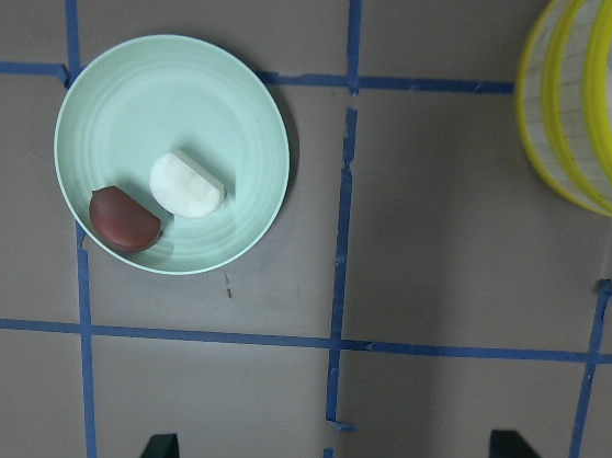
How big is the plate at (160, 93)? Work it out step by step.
Actual size ≈ 19.5 cm
Edge pixels: (171, 35), (171, 273)
Apparent size = 273 - 35 = 238 px
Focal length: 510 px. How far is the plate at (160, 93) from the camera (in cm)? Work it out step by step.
Depth = focal length × actual size / apparent size = 510 × 19.5 / 238 = 41.8 cm
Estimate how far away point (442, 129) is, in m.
0.436
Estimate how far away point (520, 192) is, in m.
0.445
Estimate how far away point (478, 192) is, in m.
0.446
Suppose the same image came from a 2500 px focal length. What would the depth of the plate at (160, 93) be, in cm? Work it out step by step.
Depth = focal length × actual size / apparent size = 2500 × 19.5 / 238 = 204.8 cm
